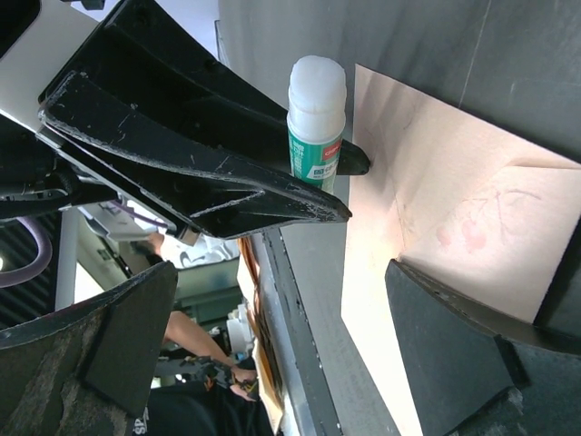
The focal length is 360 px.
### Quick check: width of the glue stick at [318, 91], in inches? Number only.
0.7

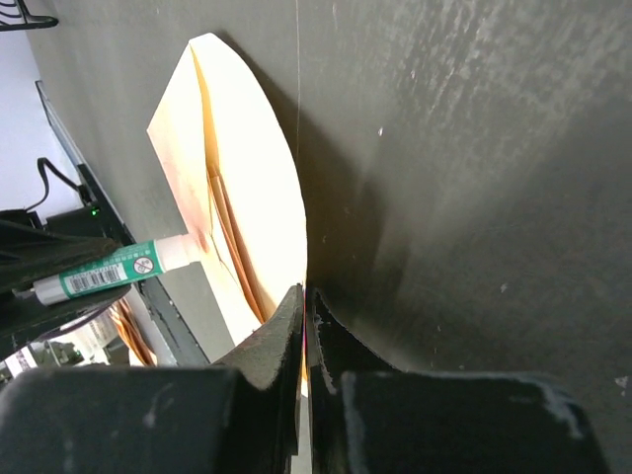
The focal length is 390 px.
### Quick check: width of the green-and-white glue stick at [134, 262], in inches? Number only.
0.7

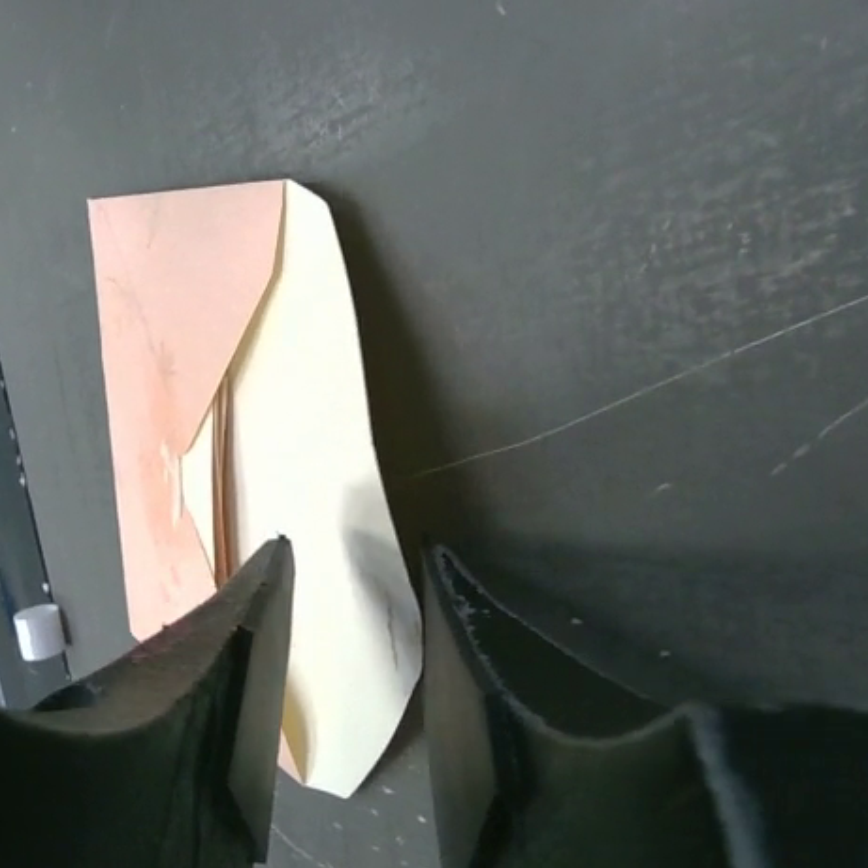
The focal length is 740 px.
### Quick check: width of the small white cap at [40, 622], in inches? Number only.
0.9

